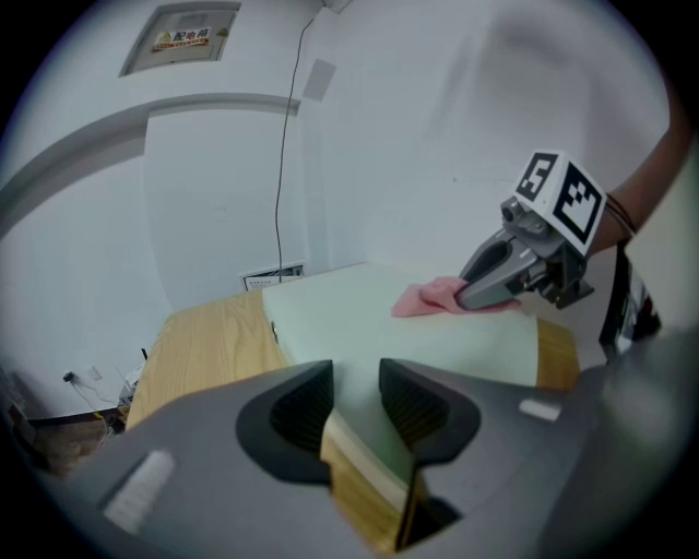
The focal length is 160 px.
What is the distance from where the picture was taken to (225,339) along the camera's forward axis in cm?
21.5

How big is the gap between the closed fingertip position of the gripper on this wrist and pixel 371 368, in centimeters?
1.4

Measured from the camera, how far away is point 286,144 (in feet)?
1.92

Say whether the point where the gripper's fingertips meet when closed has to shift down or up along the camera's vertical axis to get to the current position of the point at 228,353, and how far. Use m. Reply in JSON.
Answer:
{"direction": "down", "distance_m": 0.051}

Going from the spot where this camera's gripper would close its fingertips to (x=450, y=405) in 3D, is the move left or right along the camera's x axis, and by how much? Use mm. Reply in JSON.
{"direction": "right", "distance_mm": 26}

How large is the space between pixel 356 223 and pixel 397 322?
0.51 metres

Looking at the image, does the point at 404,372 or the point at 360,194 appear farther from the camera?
the point at 360,194

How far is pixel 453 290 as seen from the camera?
176mm

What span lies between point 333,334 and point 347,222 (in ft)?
1.86

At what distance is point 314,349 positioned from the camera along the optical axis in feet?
0.41

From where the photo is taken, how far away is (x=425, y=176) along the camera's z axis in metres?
0.34

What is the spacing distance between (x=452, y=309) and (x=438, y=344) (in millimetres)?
74

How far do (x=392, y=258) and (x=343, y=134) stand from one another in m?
0.52

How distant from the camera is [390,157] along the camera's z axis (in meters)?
0.41

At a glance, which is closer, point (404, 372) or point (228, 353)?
point (404, 372)

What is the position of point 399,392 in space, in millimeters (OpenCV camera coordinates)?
(25, 61, 77)

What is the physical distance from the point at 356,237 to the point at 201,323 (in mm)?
535

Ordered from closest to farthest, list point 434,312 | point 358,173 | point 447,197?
point 434,312
point 447,197
point 358,173

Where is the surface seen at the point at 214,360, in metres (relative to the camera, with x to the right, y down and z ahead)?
(-0.187, 0.111, 0.172)

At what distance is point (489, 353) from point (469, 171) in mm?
349

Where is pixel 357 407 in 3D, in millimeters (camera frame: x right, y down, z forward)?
(3, 84, 91)

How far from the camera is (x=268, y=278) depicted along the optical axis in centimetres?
67.6

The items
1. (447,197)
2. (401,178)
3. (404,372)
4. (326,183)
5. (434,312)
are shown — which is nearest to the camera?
(404,372)

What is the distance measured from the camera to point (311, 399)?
0.07 meters

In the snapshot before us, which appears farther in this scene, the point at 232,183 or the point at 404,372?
the point at 232,183

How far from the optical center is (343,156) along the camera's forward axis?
55.2cm

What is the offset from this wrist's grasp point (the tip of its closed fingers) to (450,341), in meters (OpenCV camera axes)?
(0.076, 0.000, 0.015)
